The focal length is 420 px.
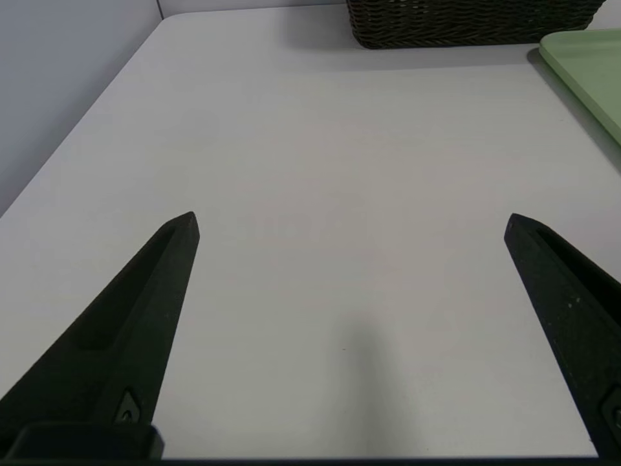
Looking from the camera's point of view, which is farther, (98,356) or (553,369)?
(553,369)

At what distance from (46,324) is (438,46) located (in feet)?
1.373

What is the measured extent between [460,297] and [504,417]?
0.061 m

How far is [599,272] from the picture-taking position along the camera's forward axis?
90 millimetres

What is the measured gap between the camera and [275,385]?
187mm

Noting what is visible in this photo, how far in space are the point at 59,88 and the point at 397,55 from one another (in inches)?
12.60

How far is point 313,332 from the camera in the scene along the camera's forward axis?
205 millimetres

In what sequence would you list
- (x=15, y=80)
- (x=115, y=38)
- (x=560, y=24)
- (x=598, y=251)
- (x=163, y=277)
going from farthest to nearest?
(x=115, y=38) → (x=560, y=24) → (x=15, y=80) → (x=598, y=251) → (x=163, y=277)

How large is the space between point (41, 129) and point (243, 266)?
0.244m

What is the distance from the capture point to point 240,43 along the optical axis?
48.0 cm

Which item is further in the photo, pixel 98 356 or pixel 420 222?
pixel 420 222

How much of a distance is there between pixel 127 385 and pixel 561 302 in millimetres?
92

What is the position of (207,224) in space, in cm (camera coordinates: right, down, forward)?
(-6.5, -0.5, 26.7)

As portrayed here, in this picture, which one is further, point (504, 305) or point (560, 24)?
point (560, 24)

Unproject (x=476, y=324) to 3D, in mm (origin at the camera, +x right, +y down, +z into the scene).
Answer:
(81, 45, 200)

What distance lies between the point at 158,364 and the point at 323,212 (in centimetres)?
18.6

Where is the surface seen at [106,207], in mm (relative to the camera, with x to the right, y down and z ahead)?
(-140, -17, 288)

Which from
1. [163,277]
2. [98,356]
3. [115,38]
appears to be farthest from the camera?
[115,38]

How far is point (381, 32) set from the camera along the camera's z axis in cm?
42.1

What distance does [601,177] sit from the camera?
0.268 meters

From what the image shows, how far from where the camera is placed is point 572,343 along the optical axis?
89 mm

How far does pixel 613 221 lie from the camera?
0.240 meters

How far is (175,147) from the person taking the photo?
0.335 m
